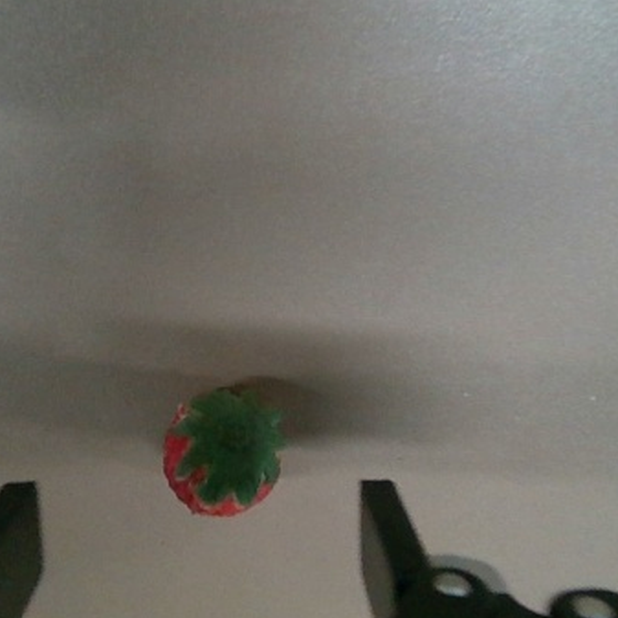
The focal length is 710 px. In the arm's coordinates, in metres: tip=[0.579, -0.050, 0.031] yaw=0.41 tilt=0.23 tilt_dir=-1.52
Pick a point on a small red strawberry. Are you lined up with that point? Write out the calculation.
Small red strawberry: pixel (224, 439)
Going straight down, the gripper lands at: (205, 478)
Gap right in the picture: about 0.005 m
Gap up in the picture: about 0.008 m
Picture right, in the arm's axes = (cos(yaw), sin(yaw)) = (cos(0.41), sin(0.41)) = (0.917, 0.399)
Picture up, in the arm's axes = (-sin(yaw), cos(yaw)) = (-0.399, 0.917)
Move = gap right * picture right + gap up * picture up = 0.005 * (0.917, 0.399) + 0.008 * (-0.399, 0.917) = (0.001, 0.009) m
Target = tip + move = (0.579, -0.050) + (0.001, 0.009) = (0.580, -0.041) m
Distance to move = sqrt(0.001^2 + 0.009^2) = 0.009 m
Lined up (within 0.02 m)? 0.009 < 0.02, so yes
